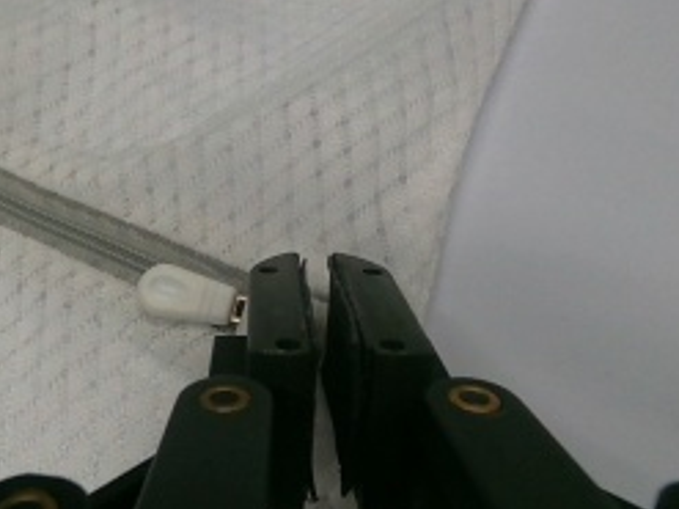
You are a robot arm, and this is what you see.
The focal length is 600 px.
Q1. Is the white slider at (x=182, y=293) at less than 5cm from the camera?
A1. No.

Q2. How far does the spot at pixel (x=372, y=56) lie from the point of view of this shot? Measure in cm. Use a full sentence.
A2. The distance between the lens and the spot at pixel (x=372, y=56) is 14.9cm.

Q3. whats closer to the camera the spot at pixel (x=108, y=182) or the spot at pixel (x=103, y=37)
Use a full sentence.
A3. In this photo, of the spot at pixel (x=108, y=182) and the spot at pixel (x=103, y=37), the one closer to the camera is the spot at pixel (x=108, y=182).

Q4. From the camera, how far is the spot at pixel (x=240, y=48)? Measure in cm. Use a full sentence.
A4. The spot at pixel (x=240, y=48) lies at roughly 15.3cm from the camera.

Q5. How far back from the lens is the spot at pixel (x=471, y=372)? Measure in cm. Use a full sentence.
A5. The depth of the spot at pixel (x=471, y=372) is 11.8cm.

